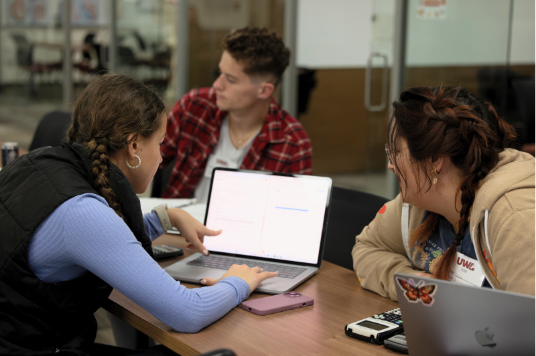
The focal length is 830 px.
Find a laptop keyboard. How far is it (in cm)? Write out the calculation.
Position in the image: (248, 262)
Edge pixels: (186, 263), (305, 269)
Span in the image = sqrt((305 - 186)**2 + (269 - 263)**2) = 119 px
Physical span ~ 26.6 cm
Depth = focal length * physical span / span in the image = 830 * 26.6 / 119 = 185.5 cm
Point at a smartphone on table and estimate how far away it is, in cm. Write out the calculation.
Position in the image: (277, 303)
Edge pixels: (242, 308), (312, 298)
Span in the image = sqrt((312 - 242)**2 + (308 - 298)**2) = 71 px
Physical span ~ 13.9 cm
Depth = focal length * physical span / span in the image = 830 * 13.9 / 71 = 162.5 cm
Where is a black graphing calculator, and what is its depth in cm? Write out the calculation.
Position in the image: (376, 327)
Edge pixels: (346, 334), (401, 320)
Span in the image = sqrt((401 - 346)**2 + (334 - 320)**2) = 57 px
Physical span ~ 10.3 cm
Depth = focal length * physical span / span in the image = 830 * 10.3 / 57 = 150.0 cm
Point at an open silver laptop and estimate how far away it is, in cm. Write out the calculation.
Position in the image: (262, 227)
Edge pixels: (165, 268), (329, 203)
Span in the image = sqrt((329 - 165)**2 + (268 - 203)**2) = 176 px
Physical span ~ 39.3 cm
Depth = focal length * physical span / span in the image = 830 * 39.3 / 176 = 185.3 cm
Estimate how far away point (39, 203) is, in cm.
148.4
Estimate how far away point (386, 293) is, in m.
1.691
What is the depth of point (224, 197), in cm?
191.3
